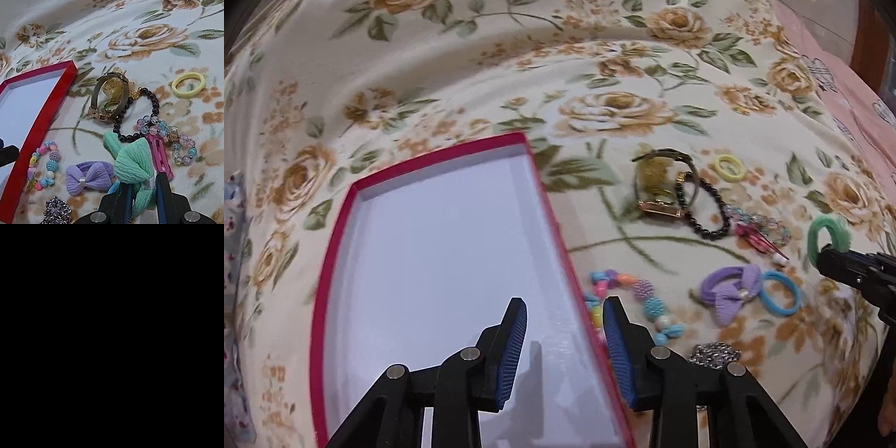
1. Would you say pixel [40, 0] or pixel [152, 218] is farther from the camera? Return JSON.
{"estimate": "pixel [40, 0]"}
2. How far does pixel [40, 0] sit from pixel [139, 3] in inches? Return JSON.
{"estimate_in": 11.9}
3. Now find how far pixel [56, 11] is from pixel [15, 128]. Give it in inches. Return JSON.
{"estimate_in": 14.9}
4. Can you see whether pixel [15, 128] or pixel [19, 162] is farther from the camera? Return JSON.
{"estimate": "pixel [15, 128]"}
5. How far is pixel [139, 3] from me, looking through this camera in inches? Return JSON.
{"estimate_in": 17.5}
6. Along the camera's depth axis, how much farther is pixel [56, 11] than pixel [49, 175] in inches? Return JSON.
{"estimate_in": 12.5}
